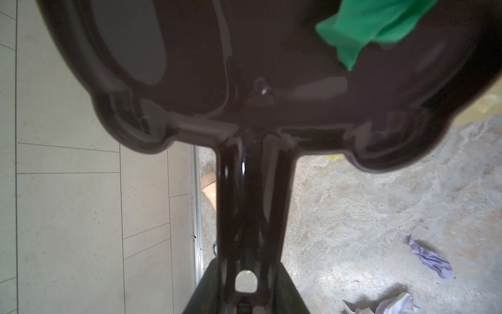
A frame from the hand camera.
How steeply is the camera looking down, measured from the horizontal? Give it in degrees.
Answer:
72
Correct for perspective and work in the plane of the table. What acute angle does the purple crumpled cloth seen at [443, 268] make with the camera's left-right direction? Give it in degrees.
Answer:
36
